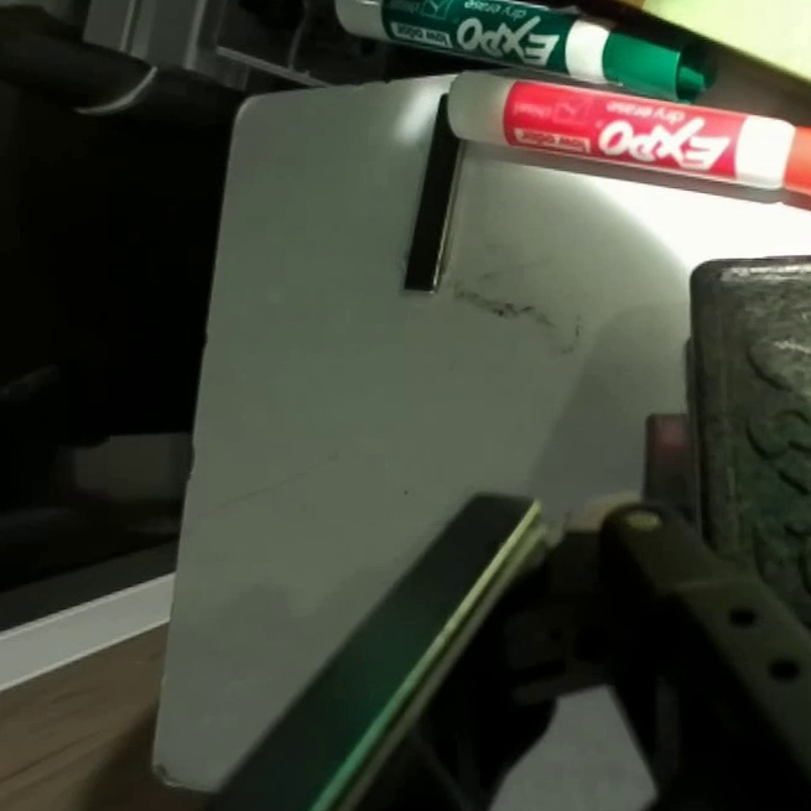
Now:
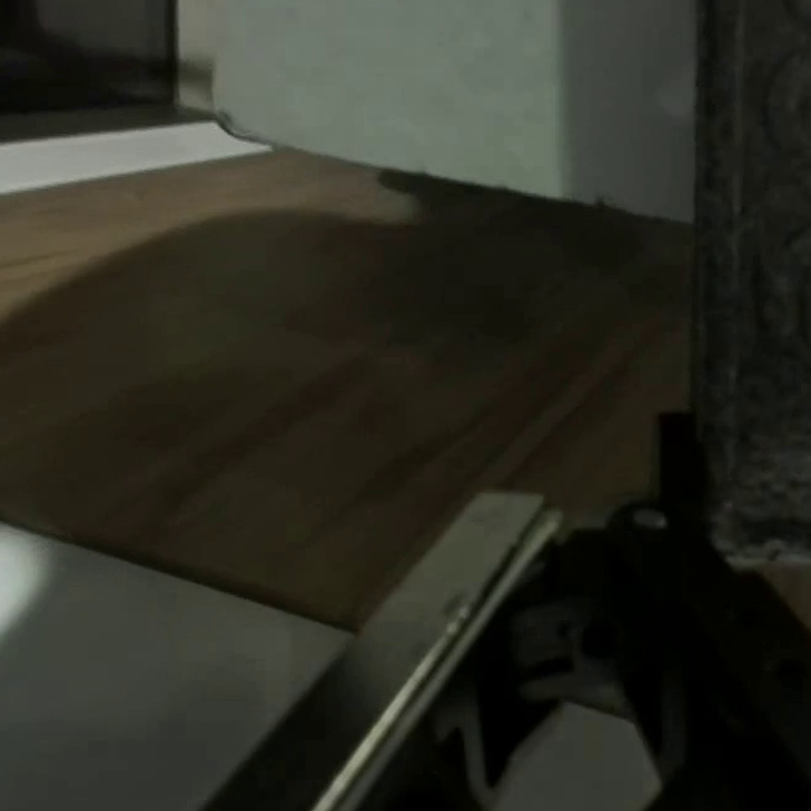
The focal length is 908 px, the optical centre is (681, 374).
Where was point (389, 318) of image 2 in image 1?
hidden
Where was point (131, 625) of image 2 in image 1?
out of view
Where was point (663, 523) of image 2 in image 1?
on the gripper
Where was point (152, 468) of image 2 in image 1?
out of view
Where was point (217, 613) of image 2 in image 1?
out of view
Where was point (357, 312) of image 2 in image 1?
hidden
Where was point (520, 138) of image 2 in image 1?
hidden
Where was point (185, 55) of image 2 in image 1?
hidden
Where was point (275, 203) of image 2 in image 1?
hidden
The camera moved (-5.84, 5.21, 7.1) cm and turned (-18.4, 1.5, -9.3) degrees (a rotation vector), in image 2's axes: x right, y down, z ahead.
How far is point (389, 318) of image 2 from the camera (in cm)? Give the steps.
In image 1: hidden, so can't triangulate
Depth ≈ 55.6 cm
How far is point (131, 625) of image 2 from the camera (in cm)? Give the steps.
In image 1: out of view, so can't triangulate
Depth ≈ 28.2 cm
